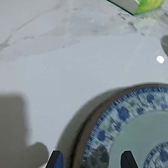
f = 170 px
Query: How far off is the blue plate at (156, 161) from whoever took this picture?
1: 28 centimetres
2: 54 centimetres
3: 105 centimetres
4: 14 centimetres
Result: 4
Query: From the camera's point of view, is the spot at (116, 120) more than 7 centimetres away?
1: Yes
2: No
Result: 1
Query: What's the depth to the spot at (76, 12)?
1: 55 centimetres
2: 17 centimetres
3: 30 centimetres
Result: 3
